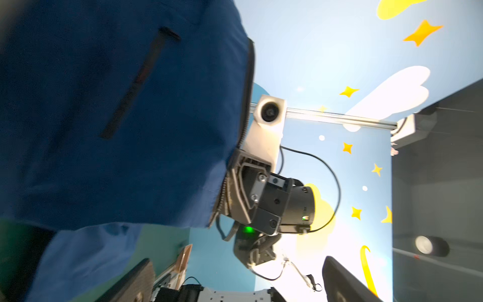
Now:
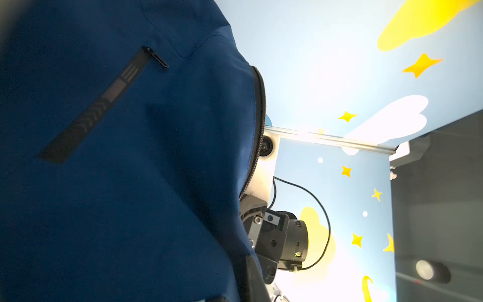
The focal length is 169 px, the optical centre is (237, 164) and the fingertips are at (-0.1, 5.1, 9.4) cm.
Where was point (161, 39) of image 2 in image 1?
[173, 15]
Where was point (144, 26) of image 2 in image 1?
[158, 8]
